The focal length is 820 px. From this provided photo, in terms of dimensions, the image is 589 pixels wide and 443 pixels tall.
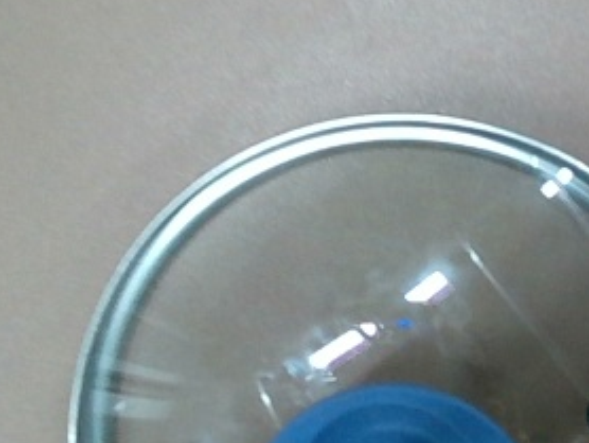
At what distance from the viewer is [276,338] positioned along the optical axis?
21.4cm

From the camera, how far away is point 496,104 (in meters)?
0.20

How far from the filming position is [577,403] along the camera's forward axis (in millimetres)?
200

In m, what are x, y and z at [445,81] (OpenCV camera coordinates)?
(0.038, -0.035, 0.204)

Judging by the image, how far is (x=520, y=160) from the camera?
197 millimetres

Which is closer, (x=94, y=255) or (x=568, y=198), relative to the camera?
(x=568, y=198)

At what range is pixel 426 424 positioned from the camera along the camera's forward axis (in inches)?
6.17

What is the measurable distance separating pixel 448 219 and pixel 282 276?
0.04 meters

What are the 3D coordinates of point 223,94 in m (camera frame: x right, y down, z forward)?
(-0.017, -0.032, 0.216)

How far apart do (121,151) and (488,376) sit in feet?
0.36

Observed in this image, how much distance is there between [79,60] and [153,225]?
4.7 centimetres

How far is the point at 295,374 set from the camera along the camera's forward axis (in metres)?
0.21

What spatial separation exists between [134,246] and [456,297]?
82 millimetres

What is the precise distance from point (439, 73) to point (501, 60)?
0.02m

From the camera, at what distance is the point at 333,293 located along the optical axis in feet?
0.69

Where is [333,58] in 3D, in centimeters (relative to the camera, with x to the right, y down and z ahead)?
(1.0, -4.1, 20.9)

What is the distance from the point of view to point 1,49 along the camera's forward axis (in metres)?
0.23

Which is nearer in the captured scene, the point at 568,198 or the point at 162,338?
the point at 568,198

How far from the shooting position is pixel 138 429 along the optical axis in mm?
223

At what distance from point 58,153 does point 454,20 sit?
0.11 meters
